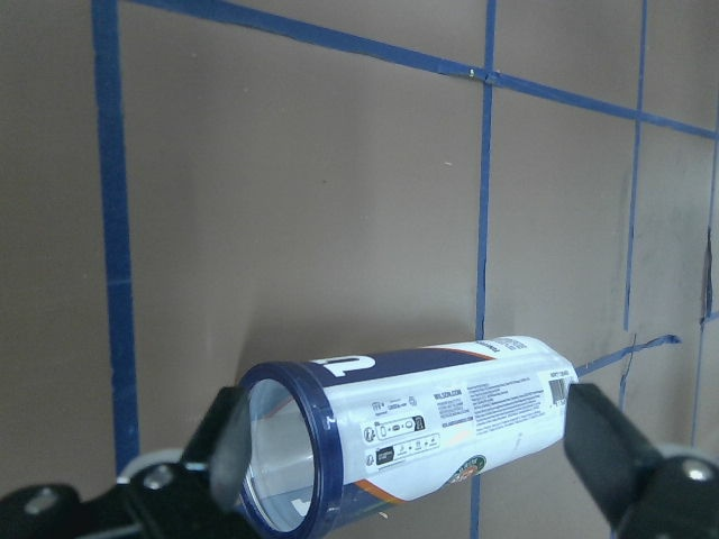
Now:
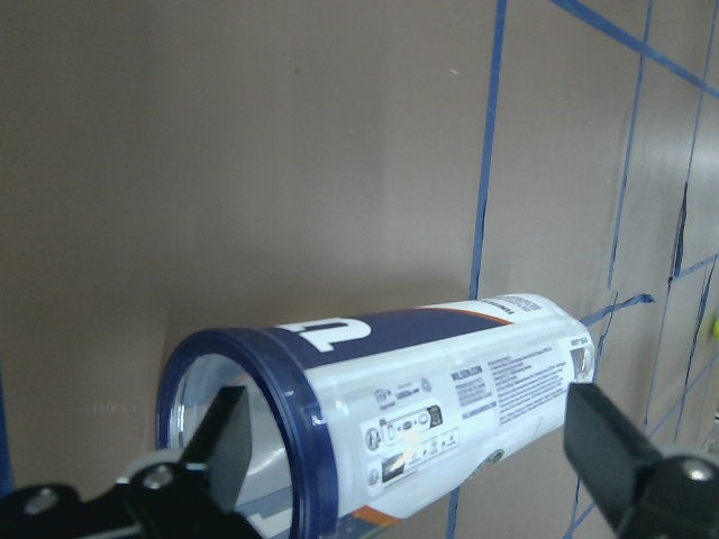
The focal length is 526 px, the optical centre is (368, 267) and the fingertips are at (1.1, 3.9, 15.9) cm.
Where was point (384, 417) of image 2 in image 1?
[378, 421]
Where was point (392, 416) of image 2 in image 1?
[384, 420]
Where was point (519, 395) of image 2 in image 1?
[495, 413]
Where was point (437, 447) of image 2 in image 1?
[421, 445]
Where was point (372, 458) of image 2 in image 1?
[368, 447]
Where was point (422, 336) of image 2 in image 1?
[414, 367]
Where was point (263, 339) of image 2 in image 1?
[298, 368]
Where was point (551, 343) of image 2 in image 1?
[529, 374]
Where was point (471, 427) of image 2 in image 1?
[450, 434]
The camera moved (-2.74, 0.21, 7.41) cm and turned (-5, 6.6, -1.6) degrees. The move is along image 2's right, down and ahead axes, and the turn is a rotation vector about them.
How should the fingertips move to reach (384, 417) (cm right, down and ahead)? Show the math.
Same point in image 1: (378, 421)
Lens distortion: small
Without the rotation = (378, 421) rotated by (5, -6.6, 1.6) degrees = (314, 372)
Shift in x = 314 − 384 = -70 px
Pixels from centre = 314 − 368 = -54 px
Depth = (focal length × move right − pixels from centre × move ahead) ÷ shift = (526 × (-2.74) − (-54) × 7.41) ÷ (-70) = (-1441.24 − (-400.14)) ÷ (-70) = -1041.1 ÷ (-70) = 14.9 cm
Right of the camera = (x − centre x) × depth ÷ focal length = (384 − 368) × 14.9 ÷ 526 = 0.5 cm
Down from the camera = (y − centre y) × depth ÷ focal length = (417 − 267) × 14.9 ÷ 526 = 4.2 cm
Offset = (right, down, depth) − fingertips = (0.5, 4.2, 14.9) − (1.1, 3.9, 15.9) = (-0.6, 0.3, -1.0) cm
If I closed now, would that point be between the fingertips? yes
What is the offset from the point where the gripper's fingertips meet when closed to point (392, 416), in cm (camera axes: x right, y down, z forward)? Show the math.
Same point in image 1: (384, 420)
Lens distortion: small
Without the rotation = (384, 420) rotated by (5, -6.6, 1.6) degrees = (320, 371)
Shift in x = 320 − 392 = -72 px
Pixels from centre = 320 − 368 = -48 px
Depth = (focal length × move right − pixels from centre × move ahead) ÷ shift = (526 × (-2.74) − (-48) × 7.41) ÷ (-72) = (-1441.24 − (-355.68)) ÷ (-72) = -1085.56 ÷ (-72) = 15.1 cm
Right of the camera = (x − centre x) × depth ÷ focal length = (392 − 368) × 15.1 ÷ 526 = 0.7 cm
Down from the camera = (y − centre y) × depth ÷ focal length = (416 − 267) × 15.1 ÷ 526 = 4.3 cm
Offset = (right, down, depth) − fingertips = (0.7, 4.3, 15.1) − (1.1, 3.9, 15.9) = (-0.4, 0.4, -0.8) cm
If I closed now, would that point be between the fingertips? yes
